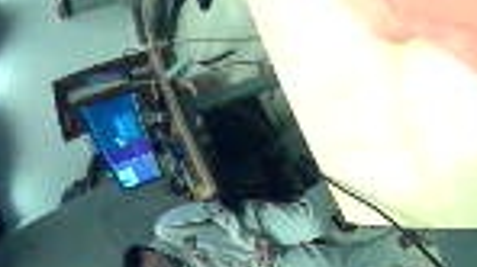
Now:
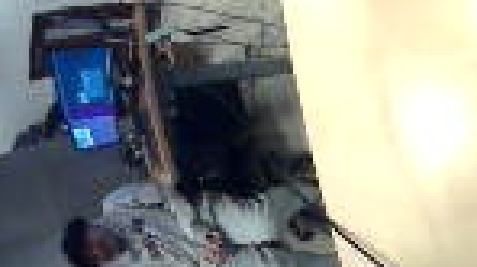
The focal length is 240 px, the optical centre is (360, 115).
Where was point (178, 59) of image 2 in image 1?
[199, 88]
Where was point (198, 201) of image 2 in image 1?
[242, 211]
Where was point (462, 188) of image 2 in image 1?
[395, 115]
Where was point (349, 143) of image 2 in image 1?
[318, 105]
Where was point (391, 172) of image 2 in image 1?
[348, 118]
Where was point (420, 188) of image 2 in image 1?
[369, 125]
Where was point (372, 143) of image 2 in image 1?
[331, 100]
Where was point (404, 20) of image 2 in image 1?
[324, 5]
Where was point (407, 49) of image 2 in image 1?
[331, 25]
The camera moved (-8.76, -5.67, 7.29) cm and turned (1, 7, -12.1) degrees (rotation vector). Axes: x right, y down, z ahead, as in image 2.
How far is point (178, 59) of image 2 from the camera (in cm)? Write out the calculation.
In image 1: (199, 88)
Lens distortion: too large to triangulate
Estimated depth ≈ 201.4 cm
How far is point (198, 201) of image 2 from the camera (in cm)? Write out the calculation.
In image 1: (242, 211)
Lens distortion: too large to triangulate
Estimated depth ≈ 92.6 cm
